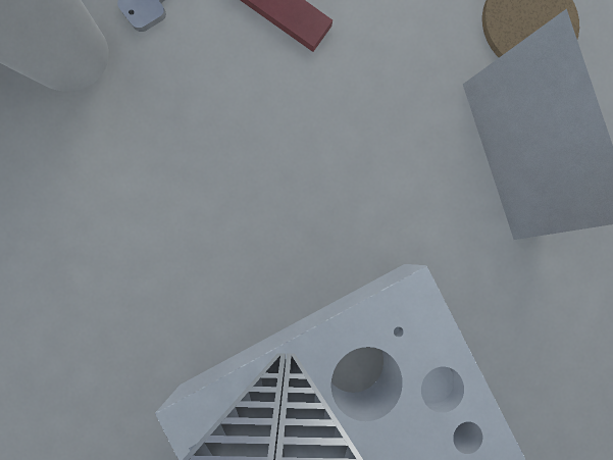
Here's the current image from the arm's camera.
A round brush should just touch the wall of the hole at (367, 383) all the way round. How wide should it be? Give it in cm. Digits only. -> 5
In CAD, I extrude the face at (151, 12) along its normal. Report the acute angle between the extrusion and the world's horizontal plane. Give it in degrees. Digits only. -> 90
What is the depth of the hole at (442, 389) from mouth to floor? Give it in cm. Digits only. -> 1
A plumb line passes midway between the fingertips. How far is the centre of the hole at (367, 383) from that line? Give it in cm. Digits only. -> 6
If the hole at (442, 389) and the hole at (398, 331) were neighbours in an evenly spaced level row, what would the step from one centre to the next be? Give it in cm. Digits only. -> 5
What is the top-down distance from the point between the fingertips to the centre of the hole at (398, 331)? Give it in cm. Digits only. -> 7
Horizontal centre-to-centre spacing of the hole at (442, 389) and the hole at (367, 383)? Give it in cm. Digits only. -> 5
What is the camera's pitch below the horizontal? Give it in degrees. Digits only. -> 84
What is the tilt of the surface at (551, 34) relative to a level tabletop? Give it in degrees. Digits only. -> 66
